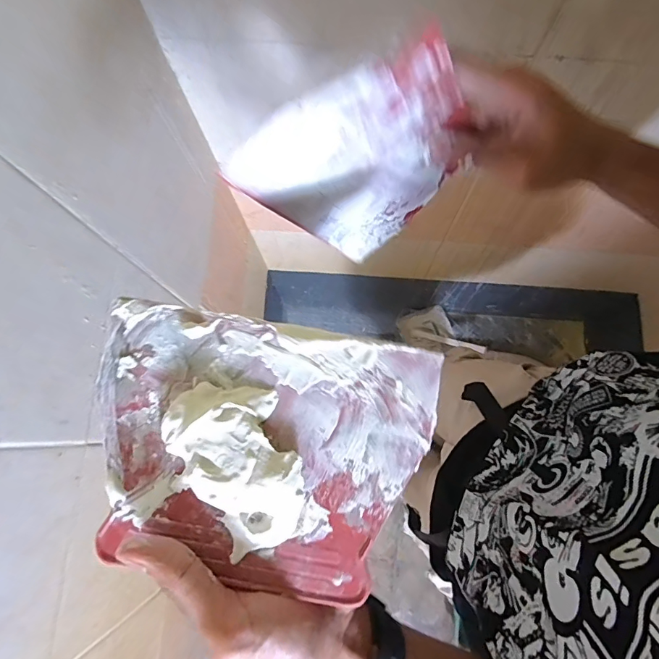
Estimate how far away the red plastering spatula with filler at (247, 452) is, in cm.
21.8
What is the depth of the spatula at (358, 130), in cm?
28.5
